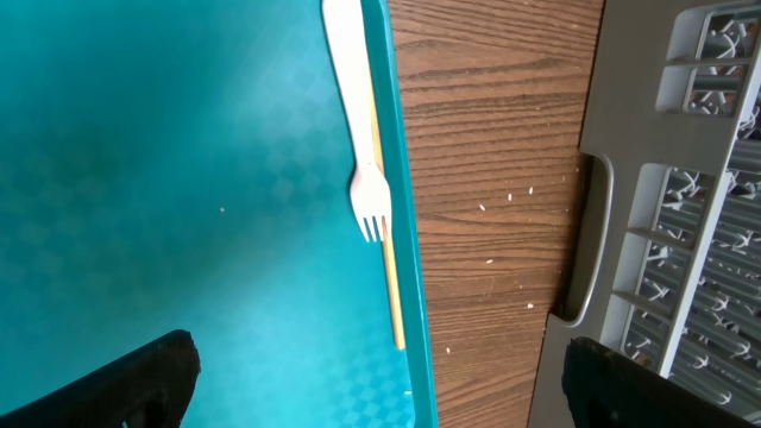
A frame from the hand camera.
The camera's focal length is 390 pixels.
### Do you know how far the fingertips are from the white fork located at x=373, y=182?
About 0.161 m.

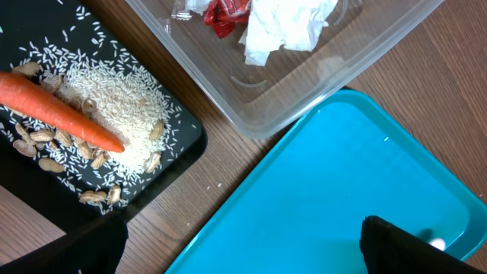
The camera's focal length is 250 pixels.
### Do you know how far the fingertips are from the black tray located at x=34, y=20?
About 0.287 m.

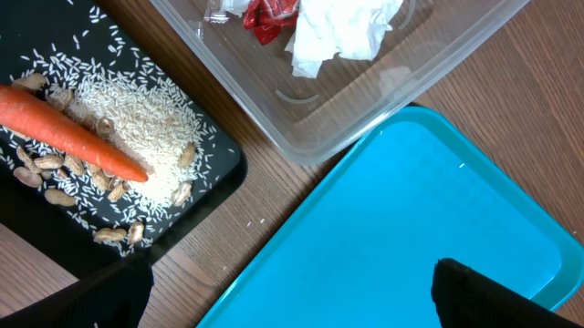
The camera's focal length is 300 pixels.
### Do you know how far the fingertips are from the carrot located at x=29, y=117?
About 0.250 m.

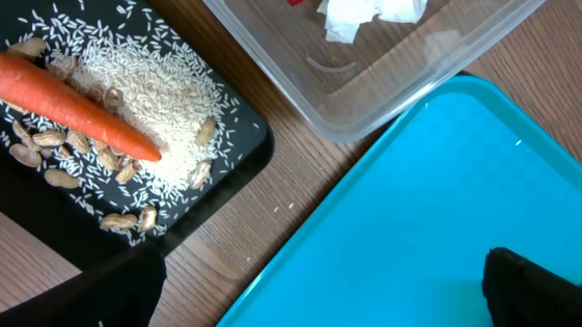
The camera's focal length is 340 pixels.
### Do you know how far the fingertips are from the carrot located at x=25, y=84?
About 0.251 m.

